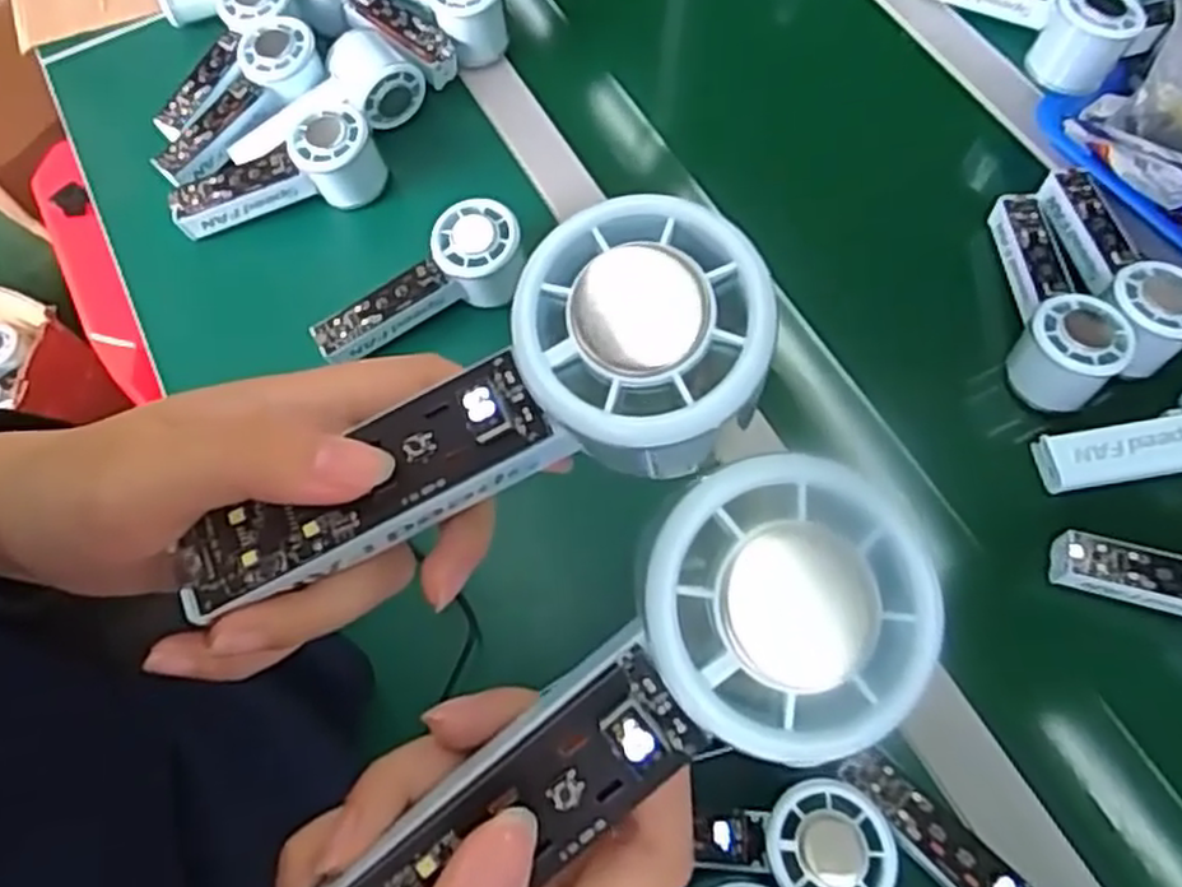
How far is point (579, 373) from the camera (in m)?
0.196
